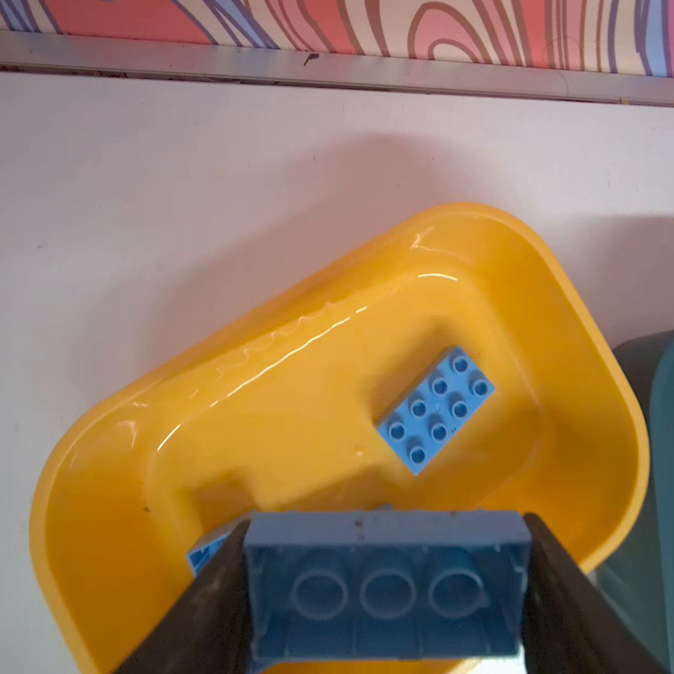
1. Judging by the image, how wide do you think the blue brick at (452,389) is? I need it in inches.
1.3 in
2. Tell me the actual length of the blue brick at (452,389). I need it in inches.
2.4 in
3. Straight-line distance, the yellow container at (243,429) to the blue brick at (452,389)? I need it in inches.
4.7 in
